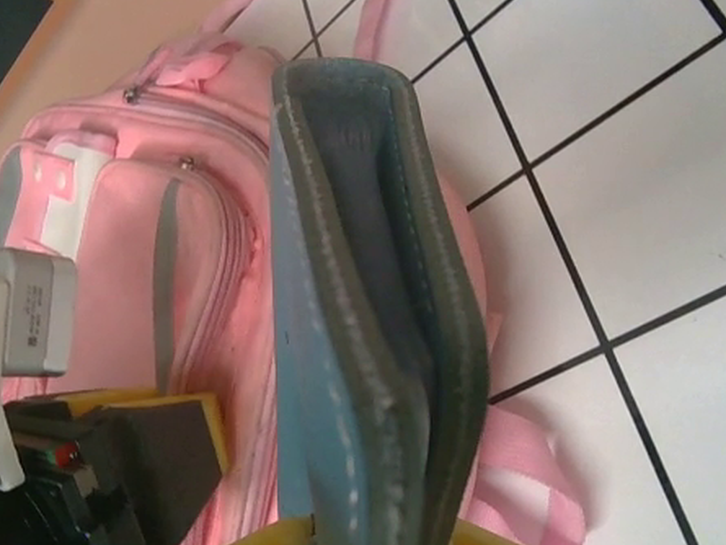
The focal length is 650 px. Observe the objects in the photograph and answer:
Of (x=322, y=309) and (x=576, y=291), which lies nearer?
(x=322, y=309)

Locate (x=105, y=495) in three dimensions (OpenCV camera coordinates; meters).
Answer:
(-0.087, 0.075, 0.211)

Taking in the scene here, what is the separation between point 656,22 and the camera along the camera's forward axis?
0.30m

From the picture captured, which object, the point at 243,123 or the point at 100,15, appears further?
the point at 100,15

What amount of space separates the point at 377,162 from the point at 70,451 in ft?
0.58

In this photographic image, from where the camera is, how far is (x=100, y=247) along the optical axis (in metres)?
0.35

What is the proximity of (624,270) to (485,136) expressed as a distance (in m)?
0.11

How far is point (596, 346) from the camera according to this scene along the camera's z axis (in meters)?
0.28

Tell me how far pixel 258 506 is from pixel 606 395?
161 mm

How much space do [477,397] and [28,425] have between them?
0.22 metres

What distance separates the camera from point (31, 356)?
0.21 m

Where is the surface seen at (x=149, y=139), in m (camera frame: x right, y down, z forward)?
(-0.116, -0.072, 0.353)

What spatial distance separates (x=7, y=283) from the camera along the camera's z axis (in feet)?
0.67

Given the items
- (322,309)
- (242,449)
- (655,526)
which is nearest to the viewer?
(322,309)

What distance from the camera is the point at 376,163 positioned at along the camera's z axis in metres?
0.08

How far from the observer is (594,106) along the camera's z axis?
0.31m

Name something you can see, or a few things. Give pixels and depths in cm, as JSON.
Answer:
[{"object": "bag", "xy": [128, 247], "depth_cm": 33.3}, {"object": "notebook", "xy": [356, 296], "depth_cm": 6.2}]

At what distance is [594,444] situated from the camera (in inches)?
10.51
